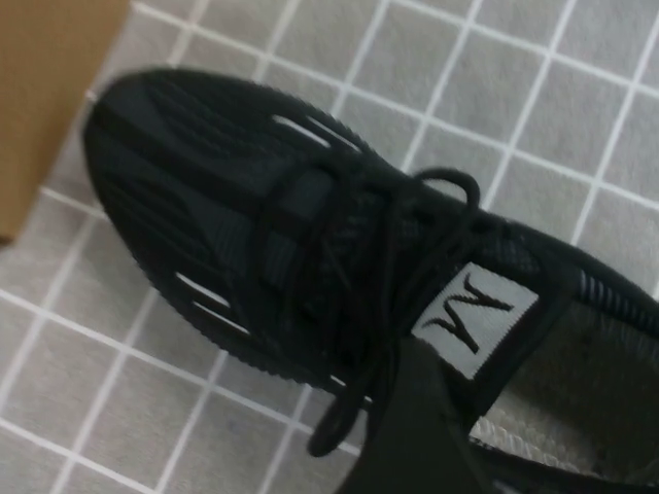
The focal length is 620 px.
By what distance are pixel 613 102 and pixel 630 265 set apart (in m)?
0.07

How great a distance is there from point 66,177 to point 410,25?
0.16m

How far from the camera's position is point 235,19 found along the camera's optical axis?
0.899 ft

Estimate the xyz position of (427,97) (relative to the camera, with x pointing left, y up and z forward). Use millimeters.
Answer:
(-43, 67, 264)

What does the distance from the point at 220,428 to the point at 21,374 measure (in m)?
0.09

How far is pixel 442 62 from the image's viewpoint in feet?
0.87

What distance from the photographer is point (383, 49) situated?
268mm

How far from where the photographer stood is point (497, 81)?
0.860ft

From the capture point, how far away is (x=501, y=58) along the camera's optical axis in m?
0.26

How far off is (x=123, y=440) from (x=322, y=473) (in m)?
0.20

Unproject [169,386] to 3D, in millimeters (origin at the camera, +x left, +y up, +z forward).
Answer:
(63, -53, 252)

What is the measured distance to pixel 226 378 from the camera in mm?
251

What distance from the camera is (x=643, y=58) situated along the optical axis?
0.26 meters

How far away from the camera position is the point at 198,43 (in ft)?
0.90
